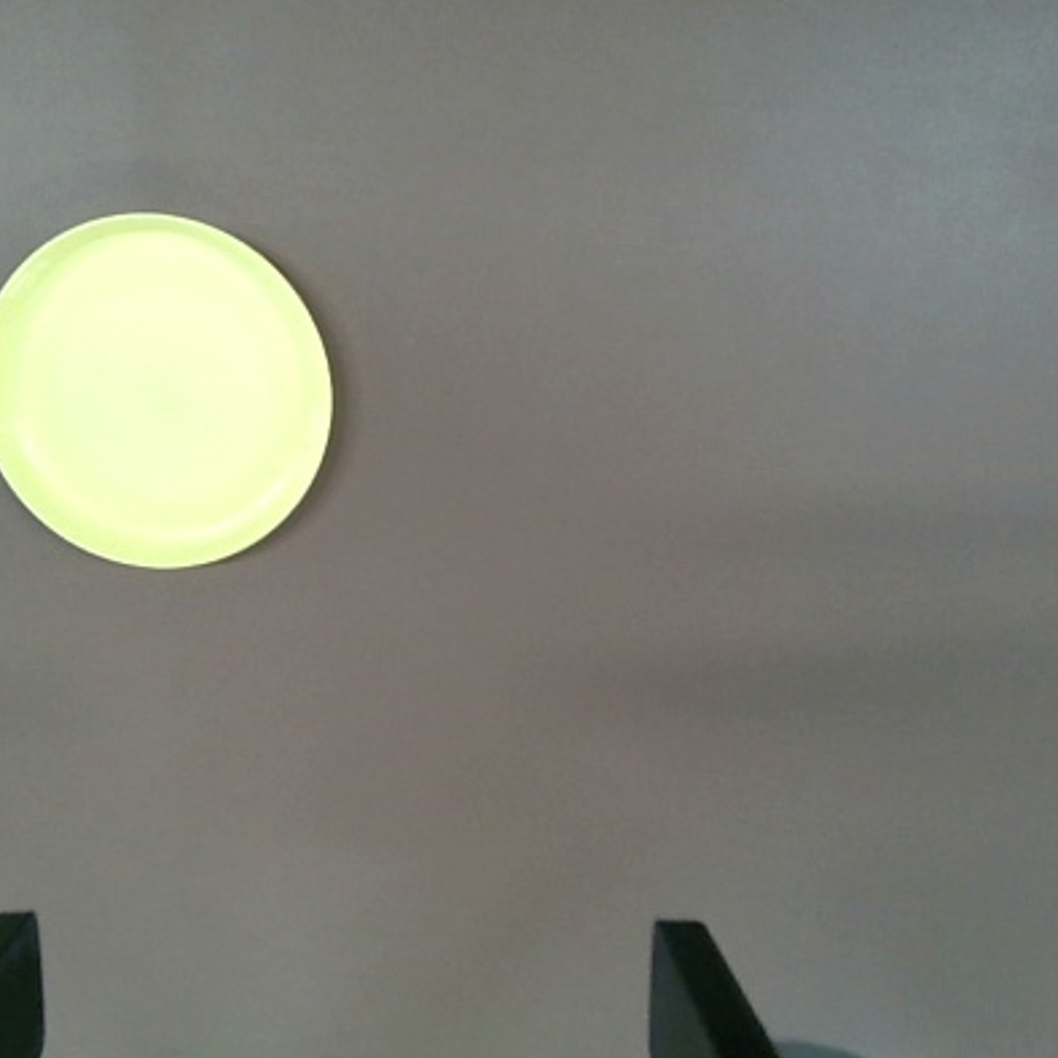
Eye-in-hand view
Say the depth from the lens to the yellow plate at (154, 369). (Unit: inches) about 21.8in
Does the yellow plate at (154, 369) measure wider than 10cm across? yes
